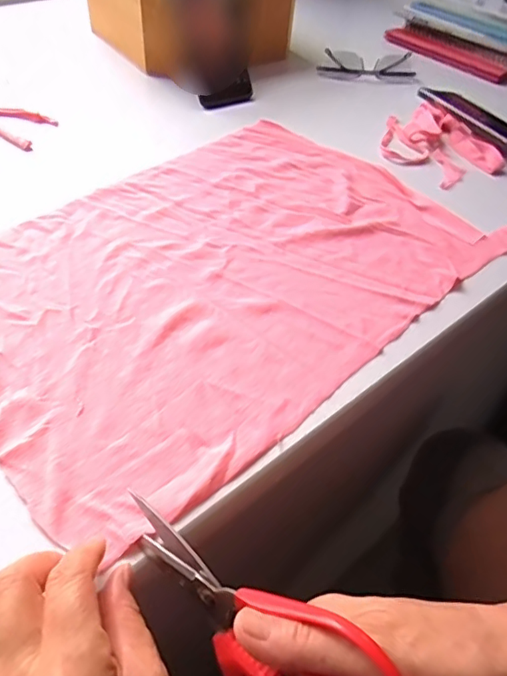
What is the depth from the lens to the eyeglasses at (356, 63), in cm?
73.1
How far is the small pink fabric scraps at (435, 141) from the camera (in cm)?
59.9
